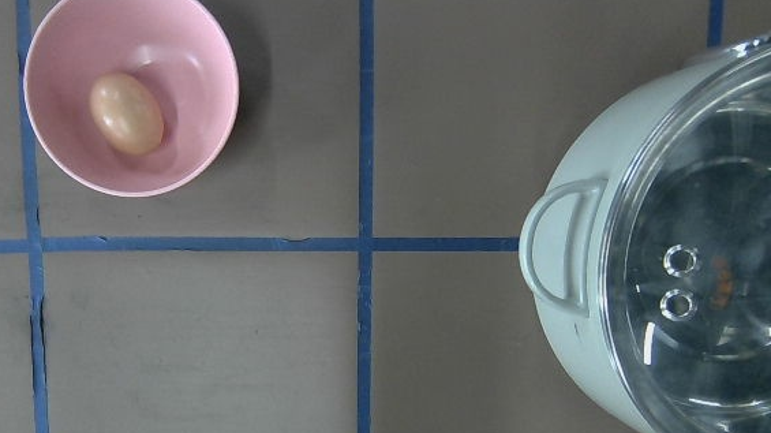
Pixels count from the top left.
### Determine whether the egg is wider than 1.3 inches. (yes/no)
yes

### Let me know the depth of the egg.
16.2 inches

